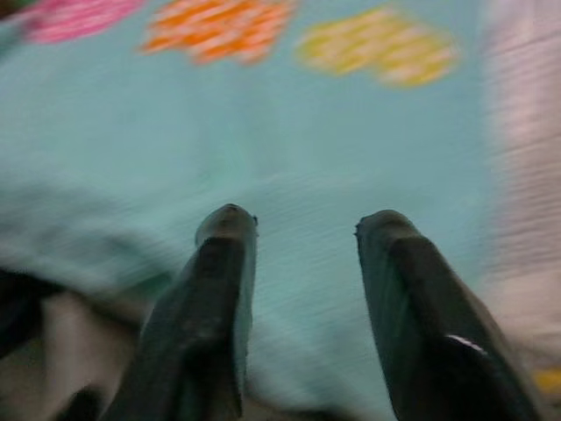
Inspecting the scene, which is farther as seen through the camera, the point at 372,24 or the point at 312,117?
the point at 372,24

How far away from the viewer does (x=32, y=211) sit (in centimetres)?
28.6

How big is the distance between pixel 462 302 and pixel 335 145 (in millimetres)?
151

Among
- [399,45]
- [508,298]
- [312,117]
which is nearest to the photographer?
[508,298]

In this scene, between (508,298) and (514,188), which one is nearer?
(508,298)

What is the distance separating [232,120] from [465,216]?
0.483ft

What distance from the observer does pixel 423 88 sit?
229 millimetres

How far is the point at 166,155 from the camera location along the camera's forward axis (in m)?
0.22

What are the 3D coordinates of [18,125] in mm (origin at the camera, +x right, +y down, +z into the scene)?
(-202, -64, 278)

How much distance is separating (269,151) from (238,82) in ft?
0.27

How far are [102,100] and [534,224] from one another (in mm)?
294

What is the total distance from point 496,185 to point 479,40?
0.13m

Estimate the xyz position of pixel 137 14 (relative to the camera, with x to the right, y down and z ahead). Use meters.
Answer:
(-0.144, -0.196, 0.362)

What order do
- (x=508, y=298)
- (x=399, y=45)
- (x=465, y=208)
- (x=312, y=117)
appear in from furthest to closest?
(x=399, y=45)
(x=312, y=117)
(x=465, y=208)
(x=508, y=298)

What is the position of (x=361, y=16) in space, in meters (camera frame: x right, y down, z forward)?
(0.067, -0.157, 0.292)

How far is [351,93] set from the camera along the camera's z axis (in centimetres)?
23.4

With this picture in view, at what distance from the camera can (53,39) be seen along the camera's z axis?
0.36 m

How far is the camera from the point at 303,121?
0.720 feet

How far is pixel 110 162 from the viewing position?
230 millimetres

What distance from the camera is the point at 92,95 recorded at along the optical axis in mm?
285

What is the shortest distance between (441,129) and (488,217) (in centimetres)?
6.0

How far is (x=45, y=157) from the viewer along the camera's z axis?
10.00 inches
